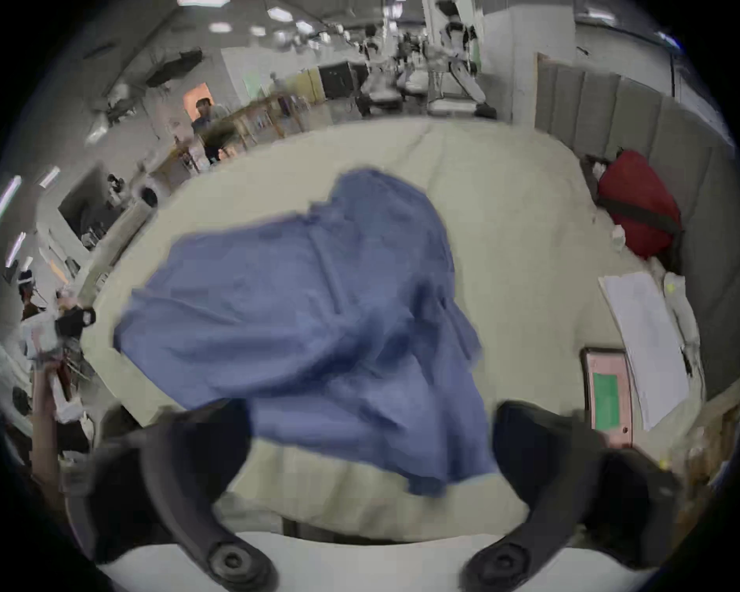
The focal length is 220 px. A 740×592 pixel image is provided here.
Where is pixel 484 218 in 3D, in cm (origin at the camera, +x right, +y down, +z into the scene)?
(17.1, -11.7, 29.2)

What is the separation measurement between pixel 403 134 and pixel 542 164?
16.67 inches

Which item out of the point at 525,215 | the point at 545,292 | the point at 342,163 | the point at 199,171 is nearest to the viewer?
the point at 545,292

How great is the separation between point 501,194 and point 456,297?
24.5 centimetres

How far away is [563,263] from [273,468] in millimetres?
419

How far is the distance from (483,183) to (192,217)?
0.79m

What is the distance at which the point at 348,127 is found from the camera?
29.38 inches

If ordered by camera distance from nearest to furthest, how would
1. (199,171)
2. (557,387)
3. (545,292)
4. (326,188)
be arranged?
(557,387) < (545,292) < (326,188) < (199,171)

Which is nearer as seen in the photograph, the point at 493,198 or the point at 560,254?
the point at 560,254

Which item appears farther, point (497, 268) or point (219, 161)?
point (219, 161)

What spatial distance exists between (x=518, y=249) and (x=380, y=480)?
0.31 meters

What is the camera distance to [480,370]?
0.601 ft

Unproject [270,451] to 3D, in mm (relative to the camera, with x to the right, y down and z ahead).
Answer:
(-98, 152, 169)

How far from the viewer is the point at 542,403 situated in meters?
0.15

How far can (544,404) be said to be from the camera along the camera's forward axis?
5.83 inches

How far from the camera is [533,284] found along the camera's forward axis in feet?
0.72

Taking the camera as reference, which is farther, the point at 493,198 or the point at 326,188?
the point at 326,188

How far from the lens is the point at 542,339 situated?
183 mm

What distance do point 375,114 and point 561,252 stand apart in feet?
12.13

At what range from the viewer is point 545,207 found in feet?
0.95

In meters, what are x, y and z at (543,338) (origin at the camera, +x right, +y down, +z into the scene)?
(0.180, 0.044, 0.183)

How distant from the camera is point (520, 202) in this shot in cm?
30.4

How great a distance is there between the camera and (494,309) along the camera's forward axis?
21.3 centimetres
